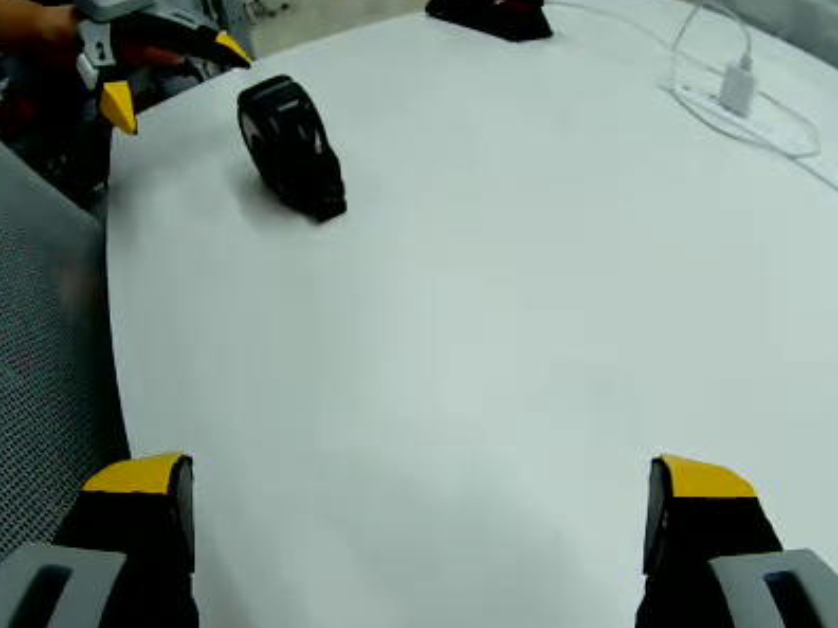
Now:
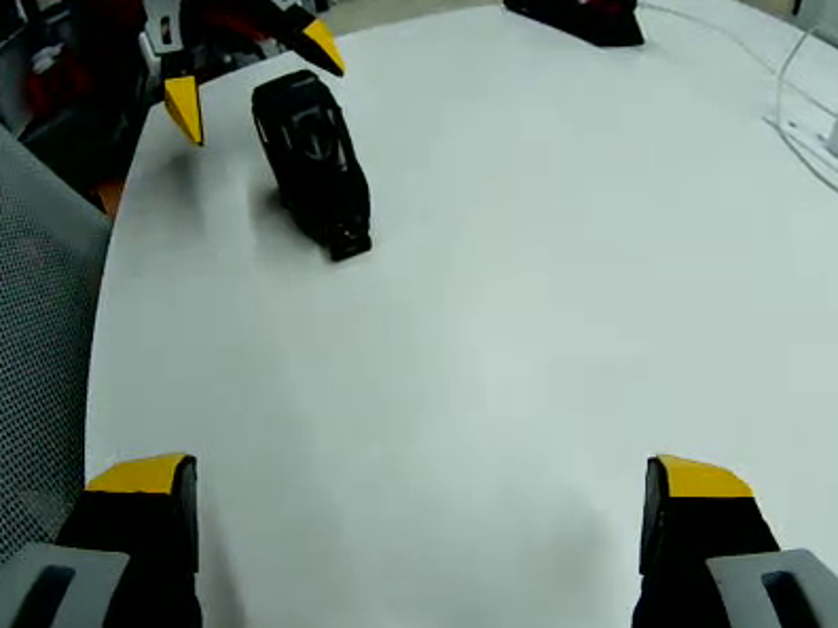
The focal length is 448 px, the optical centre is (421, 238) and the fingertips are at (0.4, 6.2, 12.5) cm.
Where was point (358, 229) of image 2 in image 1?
[335, 195]
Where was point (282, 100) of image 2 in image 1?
[269, 97]
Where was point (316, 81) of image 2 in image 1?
[292, 83]
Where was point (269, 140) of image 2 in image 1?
[258, 130]
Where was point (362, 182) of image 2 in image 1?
[334, 160]
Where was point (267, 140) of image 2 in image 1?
[254, 131]
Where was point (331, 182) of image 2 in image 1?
[308, 162]
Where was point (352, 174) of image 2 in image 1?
[325, 154]
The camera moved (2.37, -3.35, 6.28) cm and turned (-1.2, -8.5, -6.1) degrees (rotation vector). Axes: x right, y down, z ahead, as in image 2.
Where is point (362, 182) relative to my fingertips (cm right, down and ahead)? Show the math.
In image 1: (334, 160)
Lens distortion: small
With the camera's turn undone = (334, 160) rotated by (1.2, 8.5, 6.1) degrees = (410, 146)
Parallax in x = 410 - 362 = 48 px
Pixels from centre = 410 - 421 = -11 px
Depth = (focal length × move right - pixels from centre × move ahead) / parallax = (448 × 2.37 - (-11) × 6.28) / 48 = (1061.76 - (-69.08)) / 48 = 1130.84 / 48 = 23.6 cm
Right of the camera = (x - centre x) × depth / focal length = (362 - 421) × 23.6 / 448 = -3.1 cm
Down from the camera = (y - centre y) × depth / focal length = (182 - 238) × 23.6 / 448 = -3.0 cm
From the fingertips = (right, down, depth) - fingertips = (-3.1, -3.0, 23.6) - (0.4, 6.2, 12.5) = (-3.5, -9.2, 11.1) cm
Between the fingers? no
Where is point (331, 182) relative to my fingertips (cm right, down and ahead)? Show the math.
In image 1: (308, 162)
Lens distortion: small
With the camera's turn undone = (308, 162) rotated by (1.2, 8.5, 6.1) degrees = (385, 146)
Parallax in x = 385 - 331 = 54 px
Pixels from centre = 385 - 421 = -36 px
Depth = (focal length × move right - pixels from centre × move ahead) / parallax = (448 × 2.37 - (-36) × 6.28) / 54 = (1061.76 - (-226.08)) / 54 = 1287.84 / 54 = 23.8 cm
Right of the camera = (x - centre x) × depth / focal length = (331 - 421) × 23.8 / 448 = -4.8 cm
Down from the camera = (y - centre y) × depth / focal length = (182 - 238) × 23.8 / 448 = -3.0 cm
From the fingertips = (right, down, depth) - fingertips = (-4.8, -3.0, 23.8) - (0.4, 6.2, 12.5) = (-5.2, -9.2, 11.3) cm
Between the fingers? no
